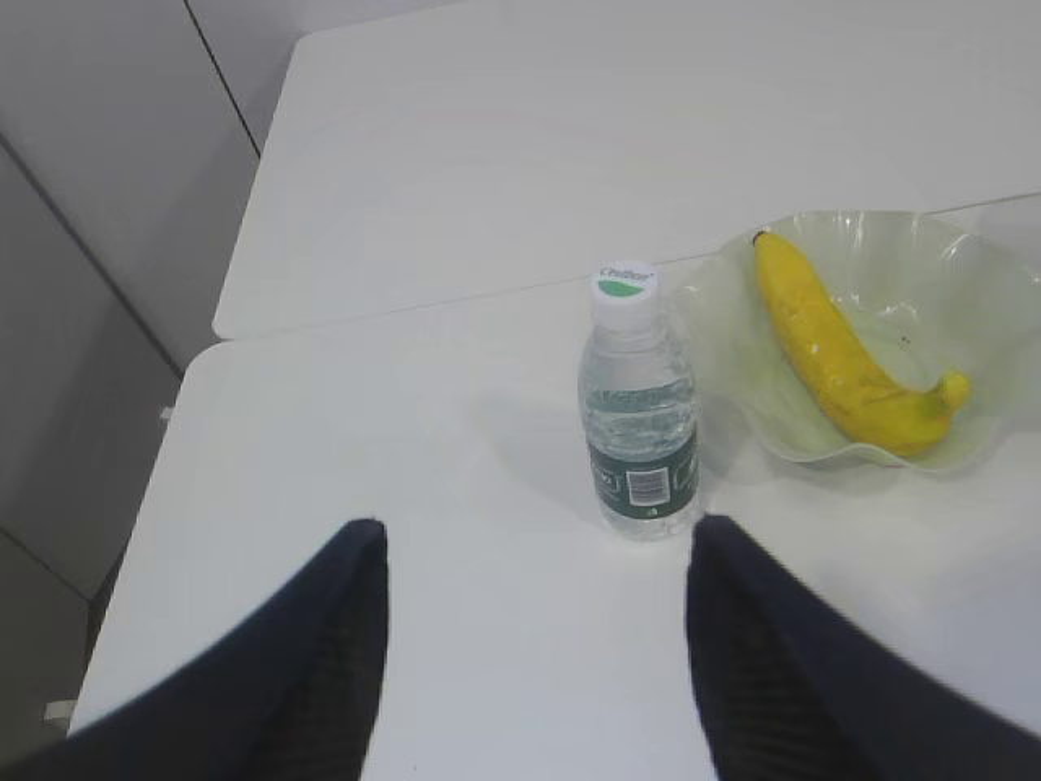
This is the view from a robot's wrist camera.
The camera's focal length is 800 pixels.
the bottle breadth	5.6 centimeters
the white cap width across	2.8 centimeters
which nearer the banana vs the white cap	The white cap
